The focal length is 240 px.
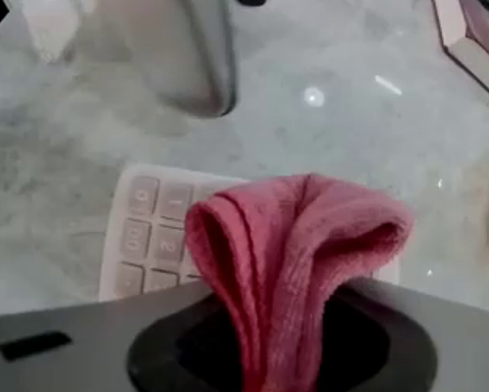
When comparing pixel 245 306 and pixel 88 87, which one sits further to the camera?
pixel 88 87

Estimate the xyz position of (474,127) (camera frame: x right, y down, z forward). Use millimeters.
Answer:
(289, -76, 208)

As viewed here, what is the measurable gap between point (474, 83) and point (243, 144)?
0.356 meters

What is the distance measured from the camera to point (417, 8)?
20.5 cm

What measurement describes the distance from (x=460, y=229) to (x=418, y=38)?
0.232m

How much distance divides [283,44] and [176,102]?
0.129 metres

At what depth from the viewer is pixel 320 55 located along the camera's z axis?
16.4 cm

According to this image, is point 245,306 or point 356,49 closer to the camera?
point 245,306

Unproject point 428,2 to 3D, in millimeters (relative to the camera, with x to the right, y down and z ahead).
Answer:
(269, -285, 214)

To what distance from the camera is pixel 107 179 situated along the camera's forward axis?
131mm

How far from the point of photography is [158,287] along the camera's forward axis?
118mm

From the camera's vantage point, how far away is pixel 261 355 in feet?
0.258

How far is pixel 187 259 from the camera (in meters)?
0.119

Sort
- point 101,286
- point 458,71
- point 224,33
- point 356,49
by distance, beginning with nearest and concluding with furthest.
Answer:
point 224,33, point 101,286, point 356,49, point 458,71

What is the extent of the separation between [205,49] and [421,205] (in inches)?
8.28

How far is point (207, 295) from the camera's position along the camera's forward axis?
89 mm

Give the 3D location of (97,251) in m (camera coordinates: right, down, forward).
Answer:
(-0.082, 0.033, 0.128)

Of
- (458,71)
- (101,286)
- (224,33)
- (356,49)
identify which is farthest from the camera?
(458,71)

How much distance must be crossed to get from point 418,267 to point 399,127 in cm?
12.6

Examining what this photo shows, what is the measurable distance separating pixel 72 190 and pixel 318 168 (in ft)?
0.505

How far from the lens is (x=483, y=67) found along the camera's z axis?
19.5 centimetres

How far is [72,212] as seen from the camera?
0.415 ft

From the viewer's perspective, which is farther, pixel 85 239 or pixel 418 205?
pixel 418 205
